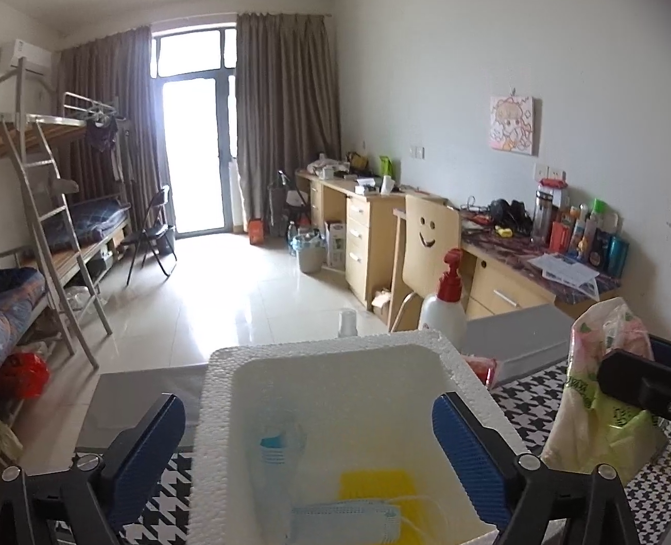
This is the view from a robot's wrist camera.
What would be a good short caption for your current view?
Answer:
Foam box in a dorm room
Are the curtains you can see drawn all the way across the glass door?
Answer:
No, they are pulled to the sides, leaving the door uncovered.
I'd like to know which is nearer the camera: the blue face mask at (342, 526) or the white foam box at (213, 441).
Answer:
The white foam box.
the depth at the surface at (334, 192)?
Answer:
2553 millimeters.
Measure the white foam box at (213, 441) to the blue face mask at (342, 526), straight line.
Answer:
138 millimeters.
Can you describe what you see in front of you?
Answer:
I see an open white foam box holding a face mask and a few other items, in a dorm-like room with bunk beds on the left, desks along the right wall and a bright glass door at the back.
